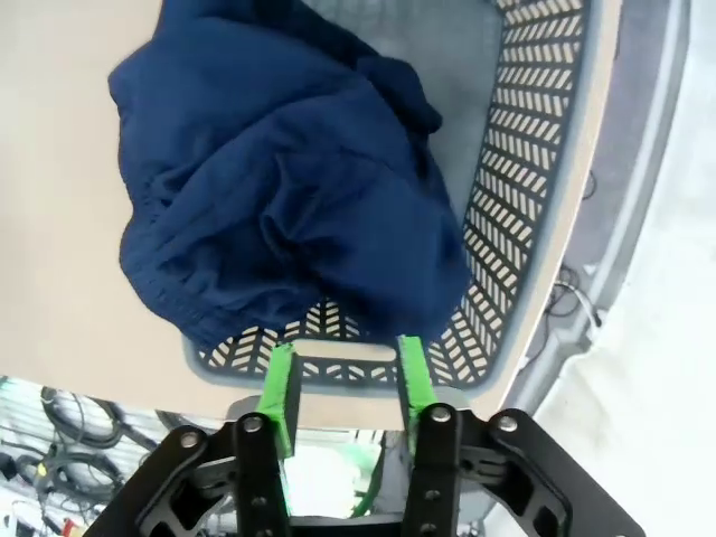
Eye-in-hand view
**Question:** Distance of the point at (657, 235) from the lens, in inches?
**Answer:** 48.1 in

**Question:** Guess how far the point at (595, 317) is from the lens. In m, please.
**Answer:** 1.487 m

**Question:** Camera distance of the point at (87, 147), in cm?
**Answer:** 29.5 cm

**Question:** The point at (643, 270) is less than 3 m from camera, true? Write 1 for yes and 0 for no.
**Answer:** 1

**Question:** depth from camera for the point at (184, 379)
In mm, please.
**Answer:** 419 mm

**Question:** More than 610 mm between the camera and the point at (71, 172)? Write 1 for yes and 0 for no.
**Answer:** 0

